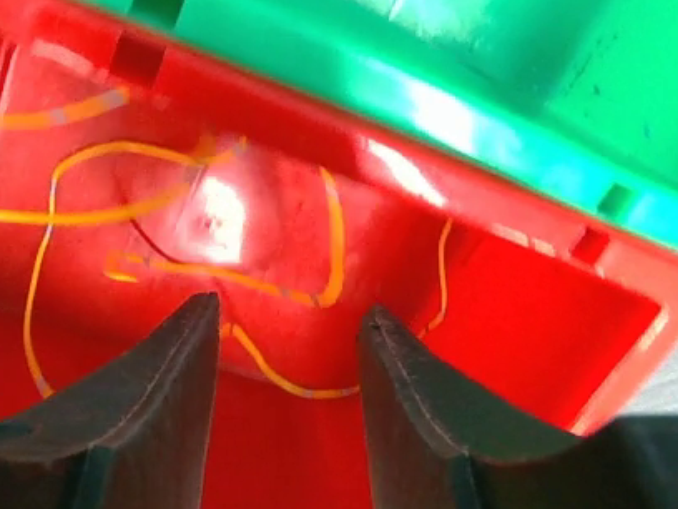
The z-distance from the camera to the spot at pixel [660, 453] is 0.035 meters.
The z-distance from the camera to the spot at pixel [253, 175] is 0.188 meters.
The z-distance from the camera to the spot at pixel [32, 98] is 0.165 meters.
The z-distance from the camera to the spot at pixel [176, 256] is 0.195 meters.
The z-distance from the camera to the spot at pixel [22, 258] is 0.186 meters.
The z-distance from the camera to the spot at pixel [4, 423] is 0.076 meters.
